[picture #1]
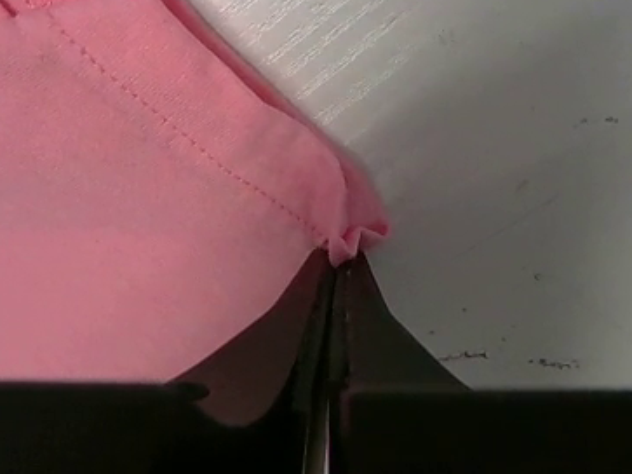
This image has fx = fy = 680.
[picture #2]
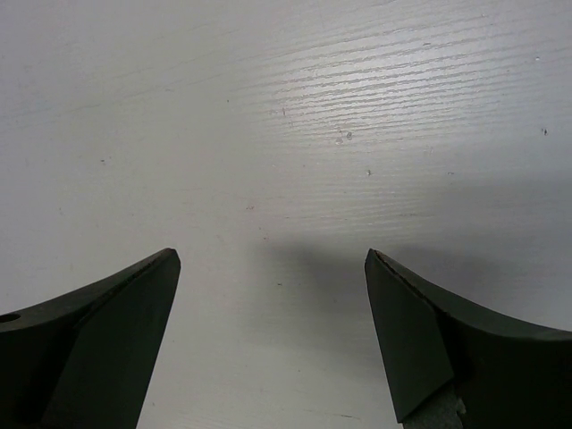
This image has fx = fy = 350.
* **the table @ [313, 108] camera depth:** 19.6 centimeters
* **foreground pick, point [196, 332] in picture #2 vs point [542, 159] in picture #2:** point [542, 159] in picture #2
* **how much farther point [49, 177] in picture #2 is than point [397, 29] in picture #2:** 11.7 centimeters
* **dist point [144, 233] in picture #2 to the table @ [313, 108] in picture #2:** 15.6 centimeters
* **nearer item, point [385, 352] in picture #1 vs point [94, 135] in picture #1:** point [385, 352] in picture #1
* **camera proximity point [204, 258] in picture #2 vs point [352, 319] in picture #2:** point [352, 319] in picture #2
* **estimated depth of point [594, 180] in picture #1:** 13.6 centimeters
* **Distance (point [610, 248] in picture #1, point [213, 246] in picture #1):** 8.6 centimeters
